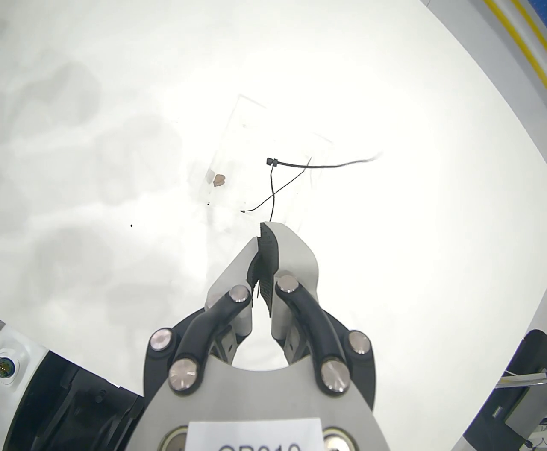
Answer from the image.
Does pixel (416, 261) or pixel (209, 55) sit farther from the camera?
Pixel (416, 261)
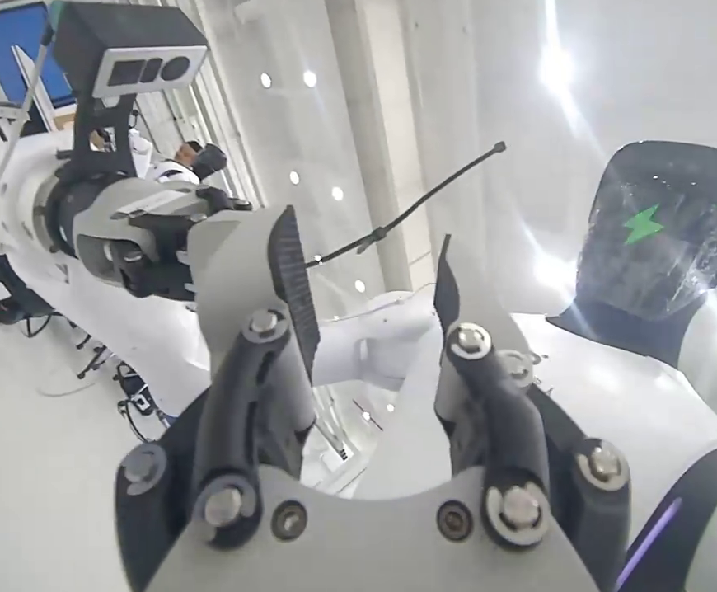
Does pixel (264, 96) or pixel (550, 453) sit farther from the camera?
Pixel (264, 96)
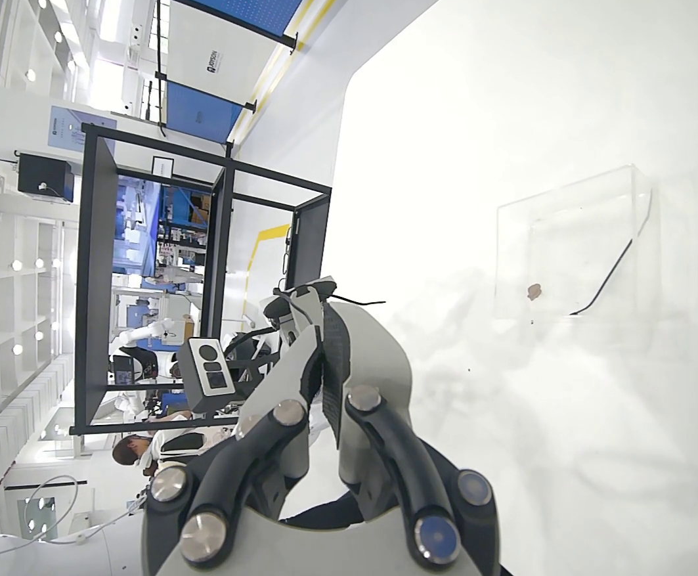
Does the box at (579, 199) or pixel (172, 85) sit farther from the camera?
Pixel (172, 85)
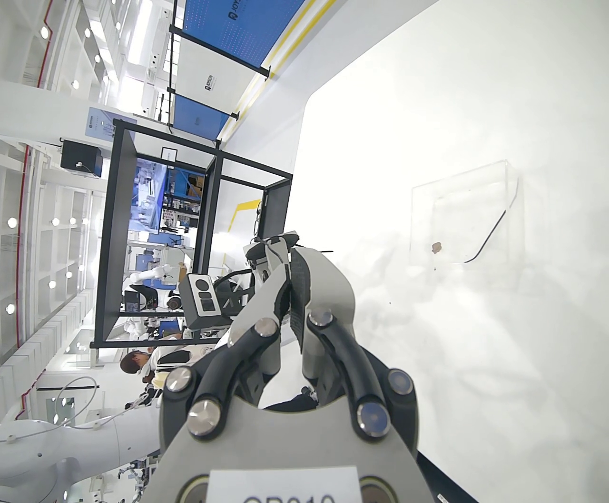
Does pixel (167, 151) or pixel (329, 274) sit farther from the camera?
Pixel (167, 151)
